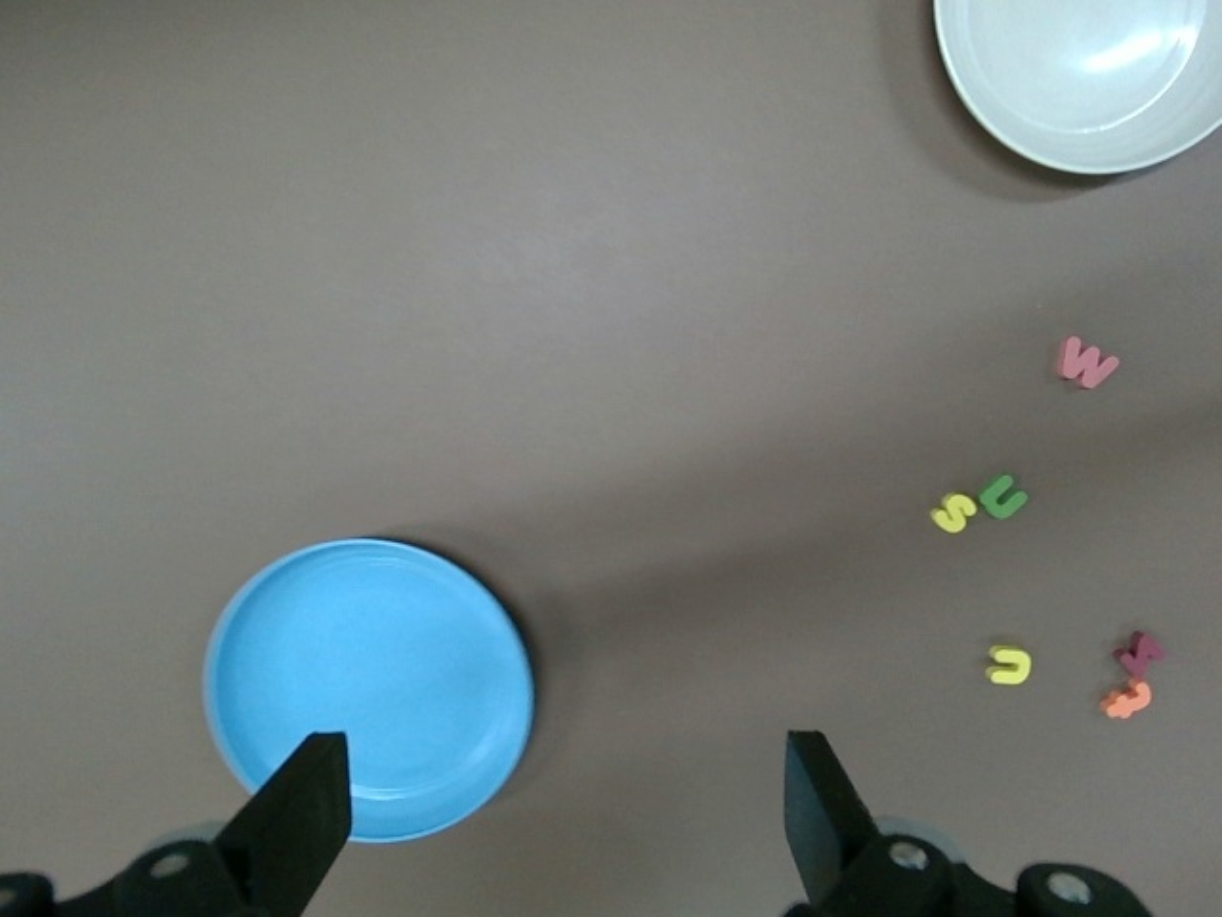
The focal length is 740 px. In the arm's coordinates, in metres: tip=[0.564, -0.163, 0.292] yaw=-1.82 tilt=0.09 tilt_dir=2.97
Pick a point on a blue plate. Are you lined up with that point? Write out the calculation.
Blue plate: pixel (367, 639)
Spot straight below the gripper: (597, 484)
Error right in the image ≈ -0.148 m
Error up in the image ≈ -0.095 m
Image right, in the arm's axes = (cos(yaw), sin(yaw)) = (cos(-1.82), sin(-1.82)) = (-0.247, -0.969)
Image up, in the arm's axes = (-sin(yaw), cos(yaw)) = (0.969, -0.247)
Move = error right * image right + error up * image up = -0.148 * (-0.247, -0.969) + (-0.095) * (0.969, -0.247) = (-0.055, 0.167) m
Goal = tip + move = (0.564, -0.163) + (-0.055, 0.167) = (0.509, 0.004) m
Distance to move = sqrt((-0.055)^2 + 0.167^2) = 0.176 m
Lined up (within 0.02 m)? 0.176 >= 0.02, so no
